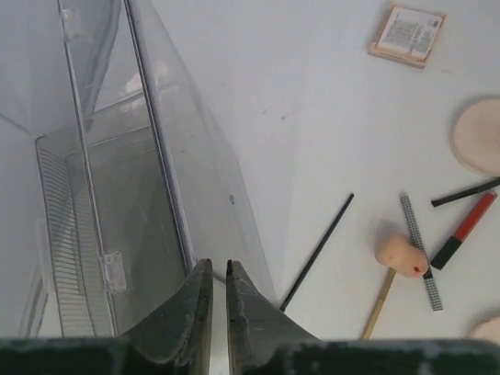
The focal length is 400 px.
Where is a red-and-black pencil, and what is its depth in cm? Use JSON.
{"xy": [454, 241], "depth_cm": 42.6}
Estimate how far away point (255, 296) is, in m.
0.11
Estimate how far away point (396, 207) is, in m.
0.46
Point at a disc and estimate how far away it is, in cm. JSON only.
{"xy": [497, 130], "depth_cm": 43.6}
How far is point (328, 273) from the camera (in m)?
0.46
